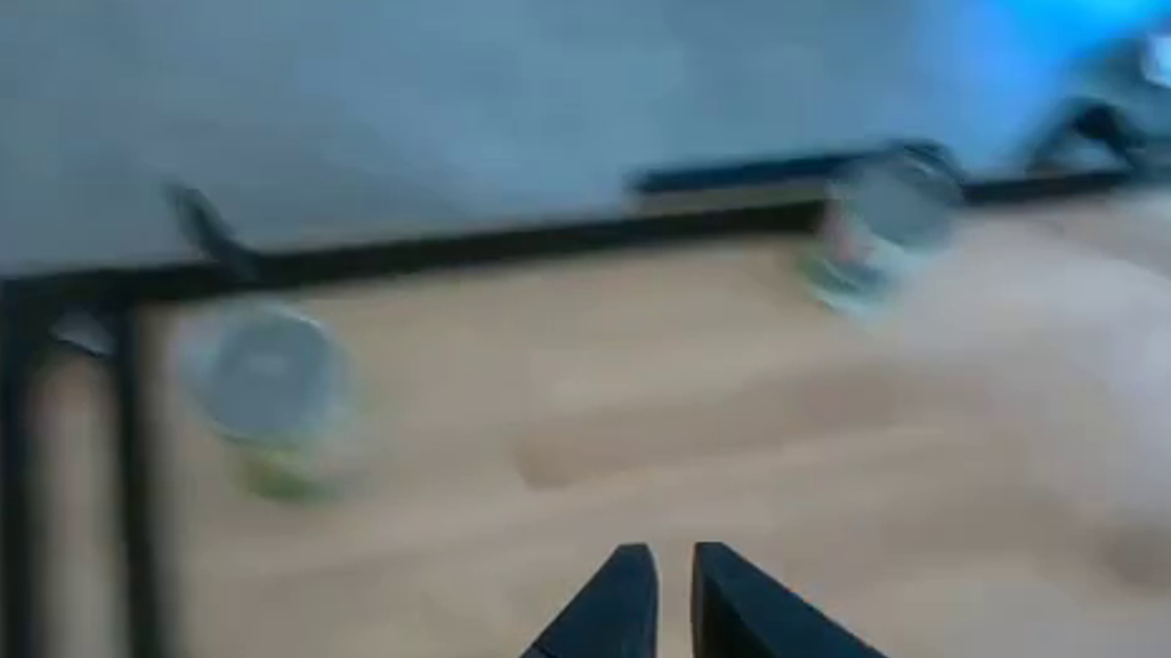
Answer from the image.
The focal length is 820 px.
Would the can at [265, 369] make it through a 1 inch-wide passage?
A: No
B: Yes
A

